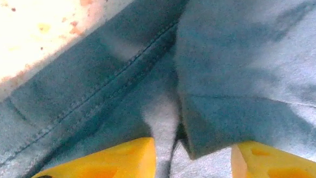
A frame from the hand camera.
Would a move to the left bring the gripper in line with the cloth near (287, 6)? nope
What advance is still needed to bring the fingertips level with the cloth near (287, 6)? It's 38 millimeters.
